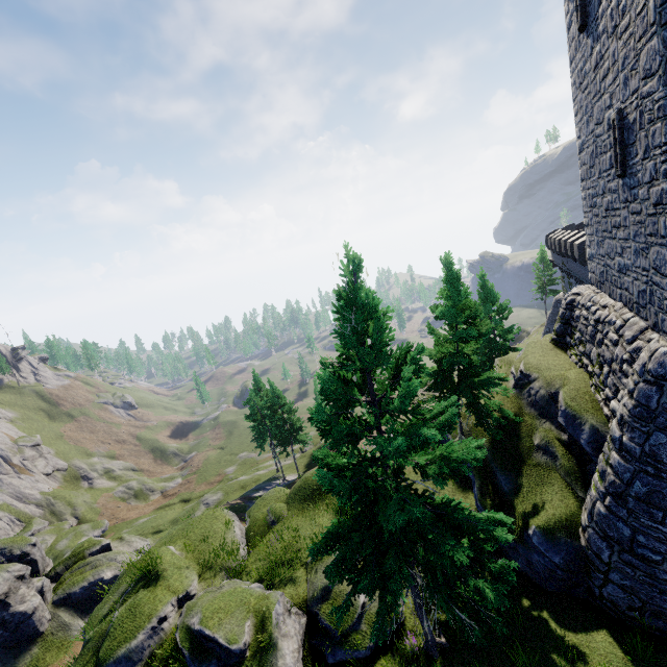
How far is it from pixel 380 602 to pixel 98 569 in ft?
80.3

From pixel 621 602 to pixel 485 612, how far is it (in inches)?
195

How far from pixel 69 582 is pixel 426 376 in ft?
86.3

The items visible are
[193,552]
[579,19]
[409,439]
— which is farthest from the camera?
[193,552]

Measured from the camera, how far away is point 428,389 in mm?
15641

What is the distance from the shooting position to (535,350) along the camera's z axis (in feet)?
60.7

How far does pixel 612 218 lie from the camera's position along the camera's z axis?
40.8 ft

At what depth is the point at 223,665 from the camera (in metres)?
10.3

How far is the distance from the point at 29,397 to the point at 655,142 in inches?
3949

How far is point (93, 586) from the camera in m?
21.8

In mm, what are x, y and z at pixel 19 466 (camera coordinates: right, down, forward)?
(-51055, 21590, 54188)

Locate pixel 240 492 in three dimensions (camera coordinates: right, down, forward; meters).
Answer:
(-13.43, 22.88, 48.00)

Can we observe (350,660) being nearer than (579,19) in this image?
Yes

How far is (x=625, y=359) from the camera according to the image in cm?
1084

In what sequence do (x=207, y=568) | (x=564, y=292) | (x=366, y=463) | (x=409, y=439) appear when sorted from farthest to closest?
(x=564, y=292), (x=207, y=568), (x=366, y=463), (x=409, y=439)

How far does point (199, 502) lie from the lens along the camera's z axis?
4806 cm

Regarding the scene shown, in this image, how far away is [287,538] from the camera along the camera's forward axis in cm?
1666

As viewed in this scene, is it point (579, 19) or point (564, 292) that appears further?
point (564, 292)

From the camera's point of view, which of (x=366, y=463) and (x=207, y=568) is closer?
(x=366, y=463)

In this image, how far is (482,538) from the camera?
27.3 feet

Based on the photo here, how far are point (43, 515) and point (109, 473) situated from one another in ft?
45.7

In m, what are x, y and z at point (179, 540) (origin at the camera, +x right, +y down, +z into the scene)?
(-8.01, 10.78, 17.38)

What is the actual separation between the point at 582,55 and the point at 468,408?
49.4 feet
